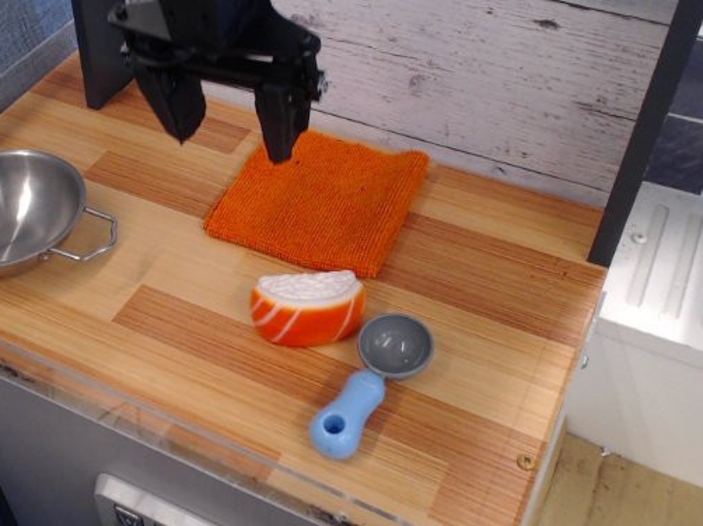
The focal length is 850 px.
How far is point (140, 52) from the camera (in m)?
0.390
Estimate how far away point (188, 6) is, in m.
0.345
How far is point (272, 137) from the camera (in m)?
0.386
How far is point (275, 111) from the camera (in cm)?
36.9
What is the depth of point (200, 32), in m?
0.355
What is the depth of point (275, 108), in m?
0.368
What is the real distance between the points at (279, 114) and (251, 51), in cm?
3.1
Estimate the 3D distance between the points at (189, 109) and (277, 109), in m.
0.067
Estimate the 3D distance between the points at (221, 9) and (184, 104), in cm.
7.7
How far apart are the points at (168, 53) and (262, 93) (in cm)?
5.6
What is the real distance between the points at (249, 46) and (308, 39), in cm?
2.5
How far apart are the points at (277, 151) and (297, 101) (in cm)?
3.0
